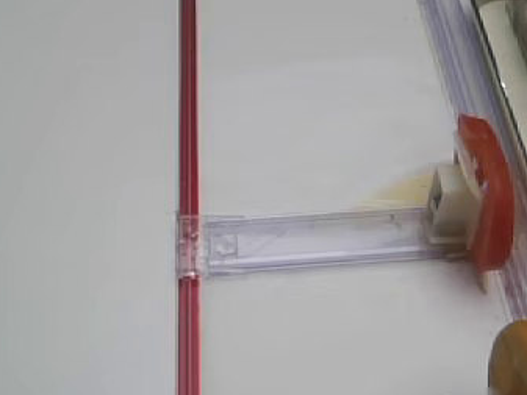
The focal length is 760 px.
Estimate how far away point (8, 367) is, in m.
0.372
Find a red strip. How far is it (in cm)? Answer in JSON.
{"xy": [190, 367], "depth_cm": 37.0}
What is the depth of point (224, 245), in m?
0.410
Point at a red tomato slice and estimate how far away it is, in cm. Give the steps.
Pixel: (493, 239)
Opposite edges: (482, 119), (496, 269)
Span in the image = sqrt((496 - 482)^2 + (269 - 119)^2) = 151 px
Physical span: about 7.6 cm
Depth = focal length * physical span / span in the image = 760 * 7.6 / 151 = 38.3 cm
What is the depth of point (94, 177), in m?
0.439
